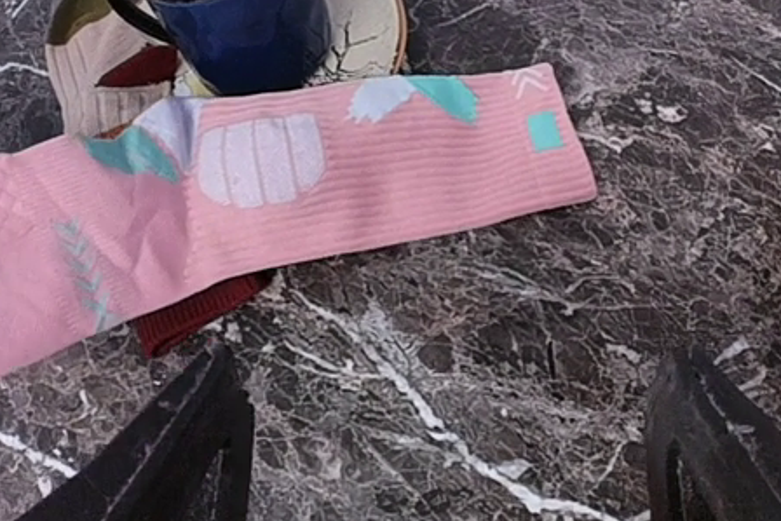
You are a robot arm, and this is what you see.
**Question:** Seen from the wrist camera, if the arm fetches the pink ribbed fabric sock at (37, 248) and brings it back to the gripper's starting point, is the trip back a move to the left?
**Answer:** no

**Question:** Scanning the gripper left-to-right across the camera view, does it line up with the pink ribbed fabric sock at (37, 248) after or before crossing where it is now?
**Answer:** before

